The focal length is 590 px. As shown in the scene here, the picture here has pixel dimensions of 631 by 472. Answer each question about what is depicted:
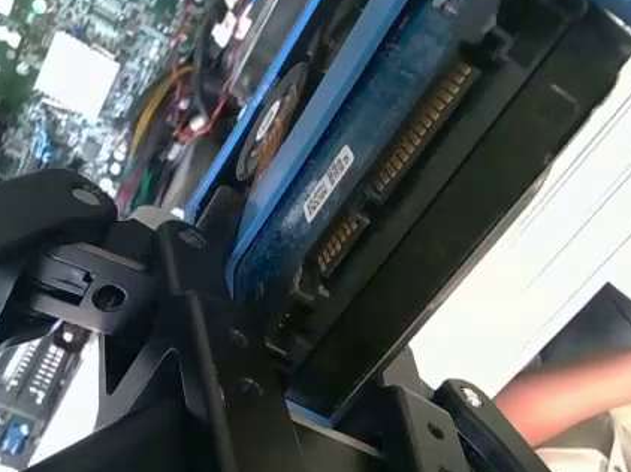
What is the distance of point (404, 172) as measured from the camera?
0.095m

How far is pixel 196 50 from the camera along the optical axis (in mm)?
341

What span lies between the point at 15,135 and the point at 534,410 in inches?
24.07

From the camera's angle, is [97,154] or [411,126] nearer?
[411,126]

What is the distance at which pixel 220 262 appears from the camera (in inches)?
4.29

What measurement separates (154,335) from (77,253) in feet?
0.064

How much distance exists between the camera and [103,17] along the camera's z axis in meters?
0.371

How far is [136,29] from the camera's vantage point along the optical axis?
1.234 ft

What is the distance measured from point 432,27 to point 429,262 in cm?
3.8

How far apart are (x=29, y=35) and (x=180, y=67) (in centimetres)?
11.6

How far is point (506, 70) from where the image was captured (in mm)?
88

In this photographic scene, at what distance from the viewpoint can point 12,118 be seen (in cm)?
39.2

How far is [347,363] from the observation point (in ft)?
0.339

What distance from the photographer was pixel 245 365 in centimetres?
8.3

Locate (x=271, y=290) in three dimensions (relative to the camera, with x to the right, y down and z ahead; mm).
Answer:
(-8, 10, 108)

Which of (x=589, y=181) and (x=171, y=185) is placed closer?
(x=171, y=185)

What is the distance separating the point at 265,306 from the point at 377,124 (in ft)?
0.123

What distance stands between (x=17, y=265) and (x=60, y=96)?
0.336 meters

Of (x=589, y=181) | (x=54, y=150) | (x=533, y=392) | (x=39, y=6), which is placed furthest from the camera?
(x=533, y=392)

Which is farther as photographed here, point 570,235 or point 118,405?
point 570,235

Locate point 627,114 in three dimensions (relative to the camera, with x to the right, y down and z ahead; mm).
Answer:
(226, -88, 456)

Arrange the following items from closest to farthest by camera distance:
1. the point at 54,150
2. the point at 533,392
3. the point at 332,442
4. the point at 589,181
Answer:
the point at 332,442, the point at 54,150, the point at 589,181, the point at 533,392

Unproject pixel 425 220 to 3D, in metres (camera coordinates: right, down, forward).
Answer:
(0.017, -0.002, 0.095)
